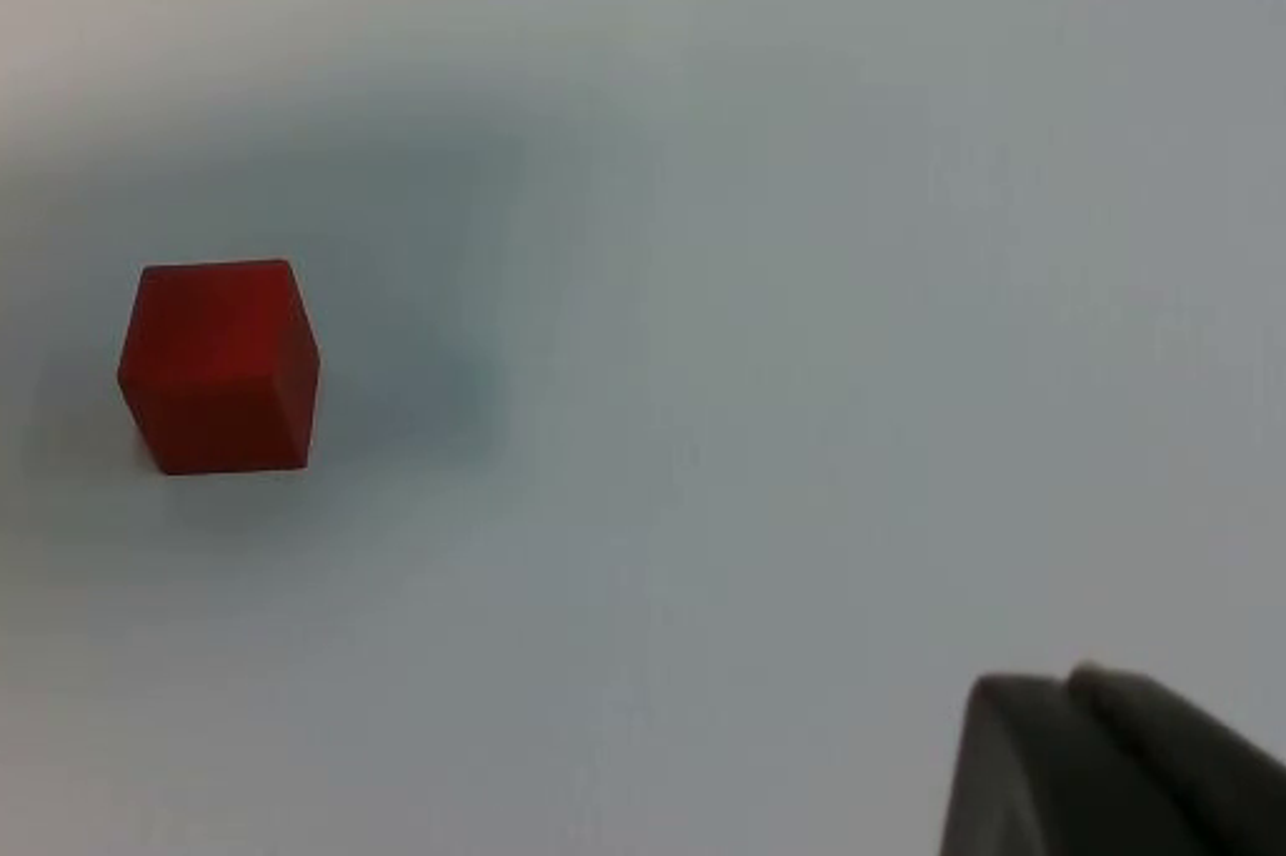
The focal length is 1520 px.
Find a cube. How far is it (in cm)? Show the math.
Position in the image: (218, 366)
Edges: (213, 262), (223, 472)
Apparent size = sqrt((223 - 213)^2 + (472 - 262)^2) = 210 px
Real size ≈ 6.9 cm
Depth = focal length * real size / apparent size = 1520 * 6.9 / 210 = 49.9 cm
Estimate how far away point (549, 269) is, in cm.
54.8
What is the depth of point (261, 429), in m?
0.485
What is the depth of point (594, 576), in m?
0.461
